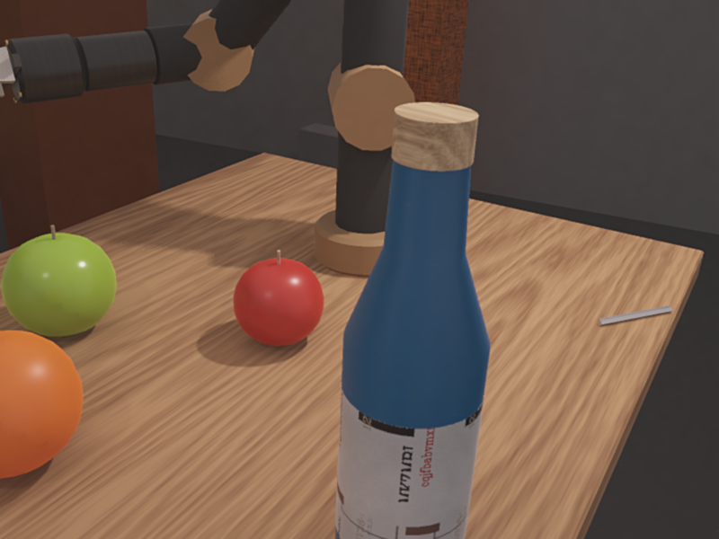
- At what distance from the camera does the bottle at (415,347) appear in metres?
= 0.288
- Using depth, how far is the spot at pixel (22,452) from the bottle at (415,347) in metres?
= 0.236
- Camera-to-spot at pixel (484,491) range in metres?
= 0.438
- Between the spot at pixel (64,334) and the spot at pixel (323,198), how far is it in metres?
= 0.373
- What is the depth value of the spot at pixel (22,452) in metres?
= 0.403
- How far would I have to move to get from the spot at pixel (34,235) to the spot at pixel (562,271) in a straight line in metres?
= 1.713
- Guess how far the spot at pixel (422,206) is from the lens. Report lengths in metres.
= 0.276
- Is the spot at pixel (64,334) in front of the spot at pixel (34,235), as seen from the camera?
= Yep.
